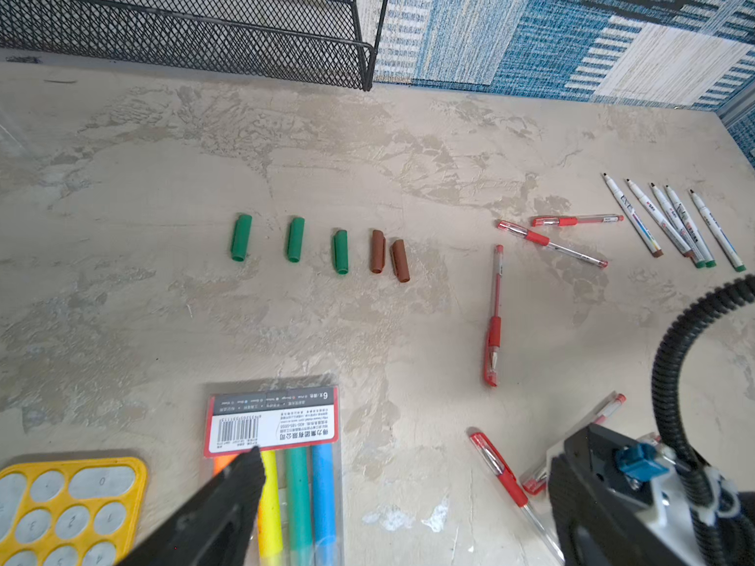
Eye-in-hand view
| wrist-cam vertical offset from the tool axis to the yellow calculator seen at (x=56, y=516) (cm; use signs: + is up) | -12.0 |
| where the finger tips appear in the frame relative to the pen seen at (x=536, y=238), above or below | below |
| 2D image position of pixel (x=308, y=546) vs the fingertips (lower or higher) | lower |
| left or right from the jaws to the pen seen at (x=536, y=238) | right |
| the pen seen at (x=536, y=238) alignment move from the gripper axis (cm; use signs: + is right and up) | (15.3, -4.1) |
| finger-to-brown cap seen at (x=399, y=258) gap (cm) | 25.0 |
